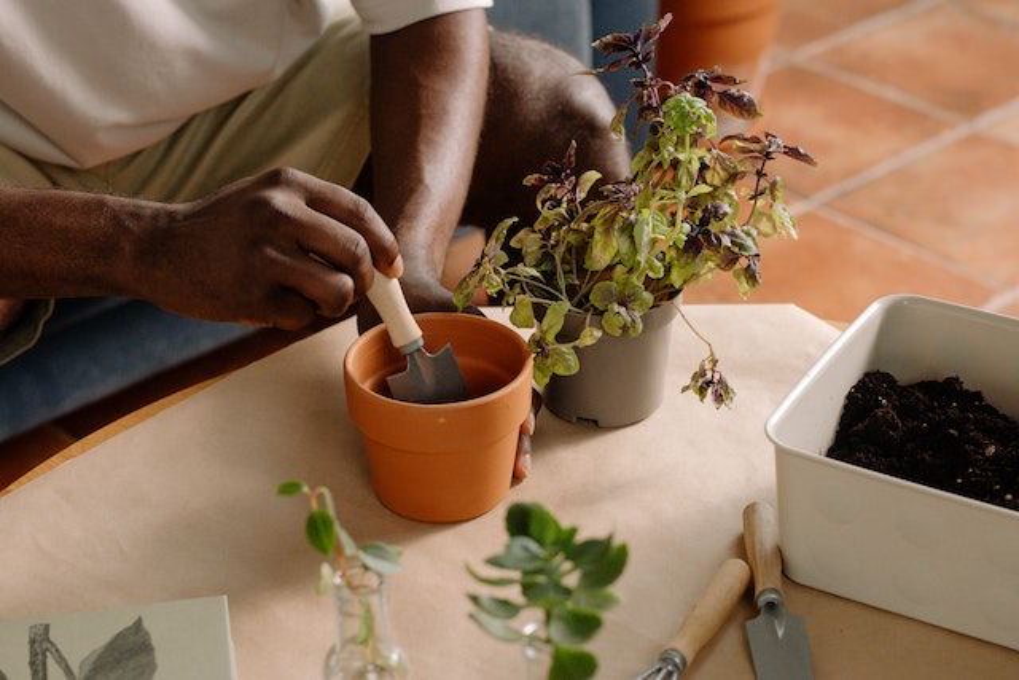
Measure the straight-line distance from point column 121, row 335 to the terracotta pot at column 448, row 433. ~0.7 m
From this vantage point, how far off is the terracotta pot at column 448, row 433? ~1.3 m
Next: the garden trowel at column 413, row 346 or point column 121, row 335, which is closer to the camera? The garden trowel at column 413, row 346
Compute the depth of point column 919, row 370 in camera coordinates. ~1.4 m
How much distance separates the camera from point column 671, row 257? ~1.3 m
Let me know the depth of point column 441, row 507. ~1.3 m
